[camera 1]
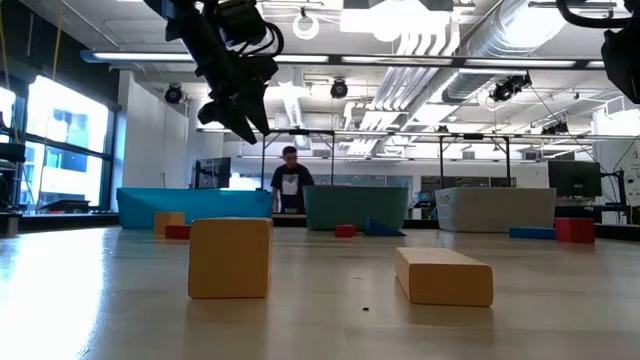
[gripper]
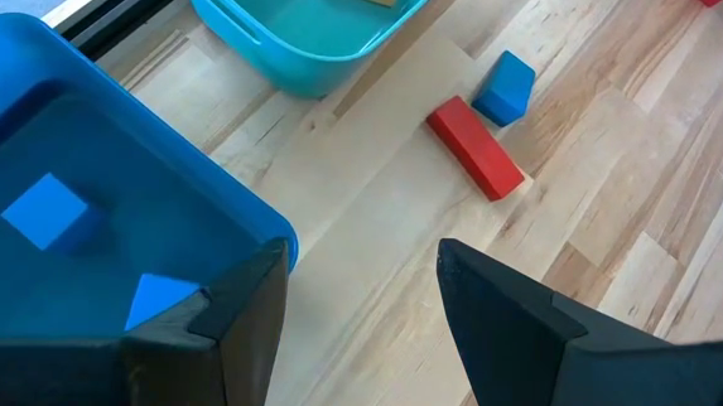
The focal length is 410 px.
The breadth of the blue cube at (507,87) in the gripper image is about 0.034m.
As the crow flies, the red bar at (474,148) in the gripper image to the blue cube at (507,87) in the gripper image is 0.052m.
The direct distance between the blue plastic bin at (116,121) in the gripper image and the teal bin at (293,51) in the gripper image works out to 0.127m.
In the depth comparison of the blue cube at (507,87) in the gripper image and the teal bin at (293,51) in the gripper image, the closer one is the teal bin.
